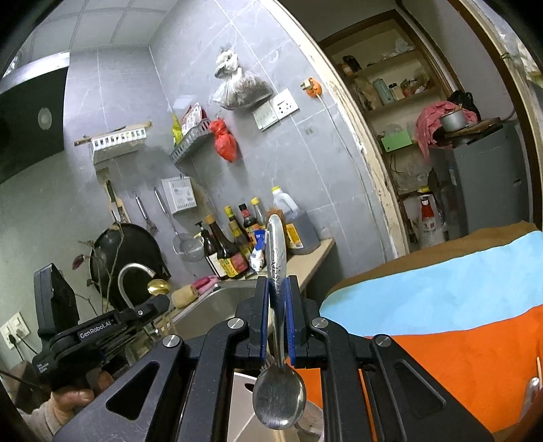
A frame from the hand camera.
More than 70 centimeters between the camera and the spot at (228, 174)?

Yes.

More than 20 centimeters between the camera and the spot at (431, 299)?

Yes.

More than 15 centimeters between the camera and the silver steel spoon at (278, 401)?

No.

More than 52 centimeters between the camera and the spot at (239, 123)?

Yes.

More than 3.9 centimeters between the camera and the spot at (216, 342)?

Yes.

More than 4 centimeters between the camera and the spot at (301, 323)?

Yes.

